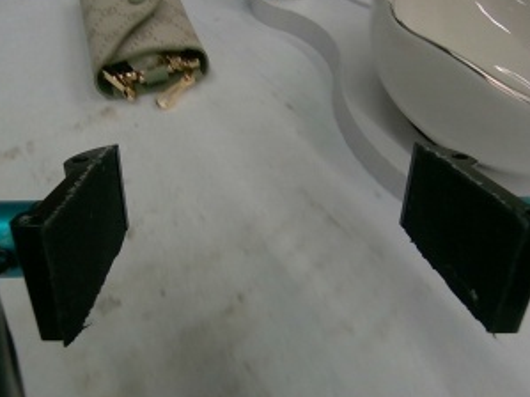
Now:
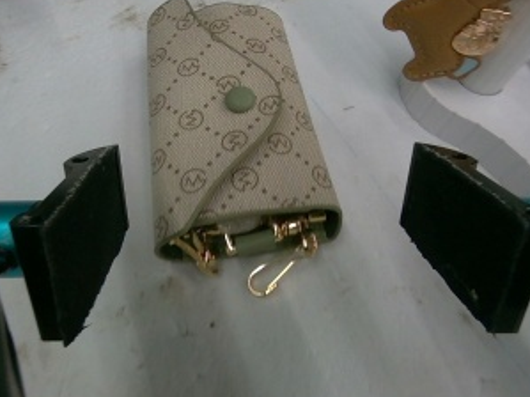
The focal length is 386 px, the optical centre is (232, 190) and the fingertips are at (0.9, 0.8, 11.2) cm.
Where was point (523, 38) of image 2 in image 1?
out of view
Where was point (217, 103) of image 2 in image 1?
[123, 2]
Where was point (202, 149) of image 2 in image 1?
[116, 22]
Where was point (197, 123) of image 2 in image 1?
[113, 12]
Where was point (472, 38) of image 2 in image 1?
out of view
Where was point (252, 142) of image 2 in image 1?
[145, 15]
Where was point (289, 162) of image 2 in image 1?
[170, 27]
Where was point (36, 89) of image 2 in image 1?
[2, 27]
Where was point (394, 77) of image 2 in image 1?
[247, 1]
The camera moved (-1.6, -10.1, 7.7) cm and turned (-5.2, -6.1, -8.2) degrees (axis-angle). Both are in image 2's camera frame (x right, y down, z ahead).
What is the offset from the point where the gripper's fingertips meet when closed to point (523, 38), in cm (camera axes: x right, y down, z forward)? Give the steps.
Same point in image 1: out of view, so can't triangulate
Estimated depth ~ 13.8 cm
Right of the camera = (x - centre x) * depth / focal length = (523 - 232) * 13.8 / 386 = 10.4 cm
Down from the camera = (y - centre y) * depth / focal length = (38 - 190) * 13.8 / 386 = -5.4 cm
Offset = (right, down, depth) - fingertips = (10.4, -5.4, 13.8) - (0.9, 0.8, 11.2) = (9.5, -6.2, 2.6) cm
Between the fingers? no
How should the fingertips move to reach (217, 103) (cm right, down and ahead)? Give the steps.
Same point in image 1: (123, 2)
Lens distortion: small
Without the rotation = (123, 2) rotated by (5.2, 6.1, 8.2) degrees = (193, -50)
Shift in y = -50 - 103 = -153 px
Pixels from centre = -50 - 190 = -240 px
Depth = (focal length * move down - pixels from centre * move ahead) / shift = (386 * (-10.1) - (-240) * 7.7) / (-153) = (-3898.6 - (-1848)) / (-153) = -2050.6 / (-153) = 13.4 cm
Right of the camera = (x - centre x) * depth / focal length = (217 - 232) * 13.4 / 386 = -0.5 cm
Down from the camera = (y - centre y) * depth / focal length = (103 - 190) * 13.4 / 386 = -3.0 cm
Offset = (right, down, depth) - fingertips = (-0.5, -3.0, 13.4) - (0.9, 0.8, 11.2) = (-1.4, -3.8, 2.2) cm
Between the fingers? no
